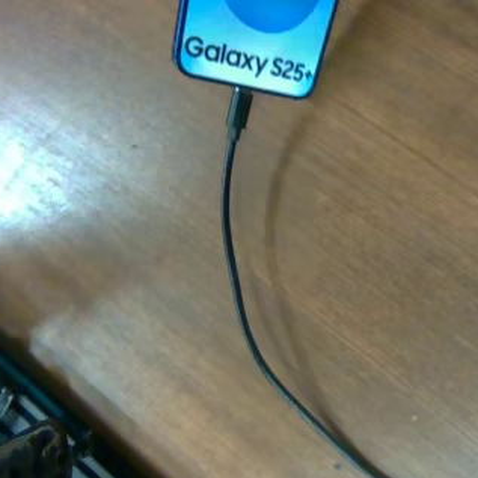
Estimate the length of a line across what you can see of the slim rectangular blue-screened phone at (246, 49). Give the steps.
Physical span ≈ 6.8 cm
Edges: (175, 49), (324, 49)
Span in pixels = 324 - 175 = 149 px
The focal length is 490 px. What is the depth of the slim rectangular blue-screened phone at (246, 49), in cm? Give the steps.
Distance = focal length * physical span / span in pixels = 490 * 6.8 / 149 = 22.4 cm
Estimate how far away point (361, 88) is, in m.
0.257
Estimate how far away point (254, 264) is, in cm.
28.1
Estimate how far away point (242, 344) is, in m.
0.287
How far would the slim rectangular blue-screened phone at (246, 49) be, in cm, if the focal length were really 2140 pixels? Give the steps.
Distance = focal length * physical span / span in pixels = 2140 * 6.8 / 149 = 97.7 cm
